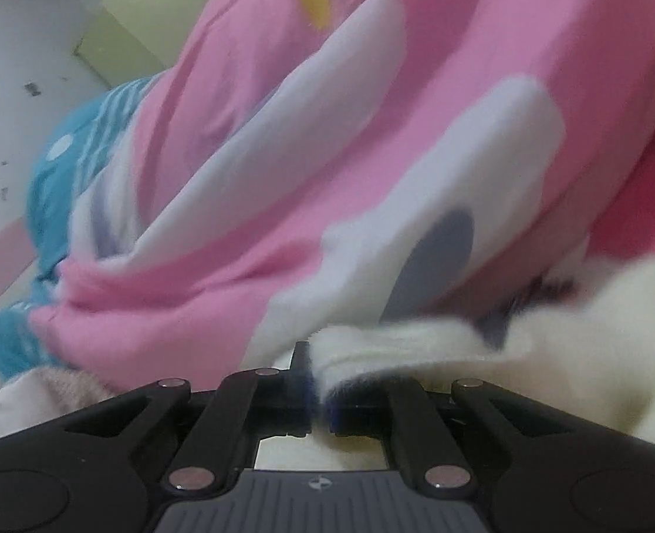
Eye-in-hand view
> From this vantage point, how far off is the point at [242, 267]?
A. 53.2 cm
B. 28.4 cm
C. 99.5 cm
B
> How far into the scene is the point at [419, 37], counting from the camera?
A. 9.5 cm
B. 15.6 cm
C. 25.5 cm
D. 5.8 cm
C
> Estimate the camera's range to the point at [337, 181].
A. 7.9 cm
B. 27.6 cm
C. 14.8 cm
B
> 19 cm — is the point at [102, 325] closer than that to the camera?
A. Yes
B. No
B
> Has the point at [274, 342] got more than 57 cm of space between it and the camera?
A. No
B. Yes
A
